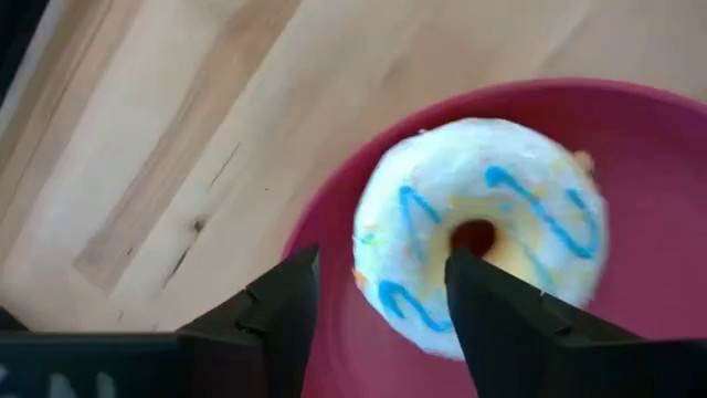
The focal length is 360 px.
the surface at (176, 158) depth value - 16 cm
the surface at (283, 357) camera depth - 7 cm
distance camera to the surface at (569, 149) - 13 cm
